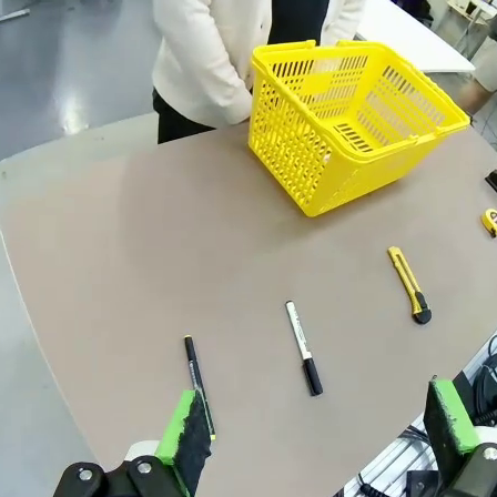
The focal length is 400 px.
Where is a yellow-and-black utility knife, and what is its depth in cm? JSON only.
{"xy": [407, 284], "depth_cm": 66.0}
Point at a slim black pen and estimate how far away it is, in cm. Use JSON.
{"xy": [195, 378], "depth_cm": 46.6}
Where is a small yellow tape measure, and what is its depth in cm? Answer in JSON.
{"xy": [495, 222], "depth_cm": 83.2}
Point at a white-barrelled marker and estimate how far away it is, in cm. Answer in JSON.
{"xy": [303, 346], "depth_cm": 54.0}
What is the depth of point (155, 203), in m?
0.577
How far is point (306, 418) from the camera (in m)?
0.495
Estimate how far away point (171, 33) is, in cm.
57.8
